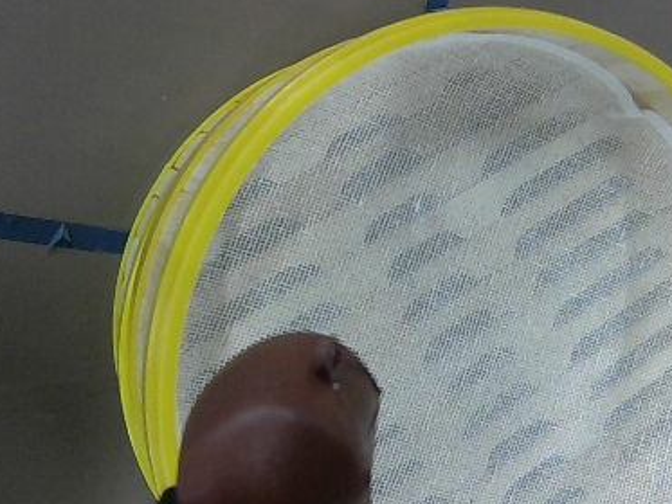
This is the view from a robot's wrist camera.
i need the depth for pixel <595, 18>
Reply in plain English.
Pixel <595, 18> sits 0.391 meters from the camera.
I want to know how far pixel <114, 71> is from the camera. Reply in plain English.
Relative to the camera, pixel <114, 71> sits at a depth of 0.336 meters.
Tell me the distance from the viewpoint to pixel <76, 261>. Reply in plain English.
The range from the camera to pixel <76, 261> is 0.343 meters.
Give the range difference of pixel <199, 71> relative to pixel <424, 80>. Reply in plain English.
Compared with pixel <424, 80>, pixel <199, 71> is farther from the lens by 0.071 meters.
Distance from pixel <47, 339> to pixel <424, 80>? Reply in plain English.
The real-world distance between pixel <424, 80> and pixel <47, 339> is approximately 0.184 meters.
Pixel <47, 339> — depth? Reply in plain English.
Relative to the camera, pixel <47, 339> sits at a depth of 0.344 meters.
Please give distance of pixel <199, 71> from pixel <76, 261>. Reply in plain English.
Measured in 3D, the distance from pixel <199, 71> to pixel <76, 261> is 0.091 meters.
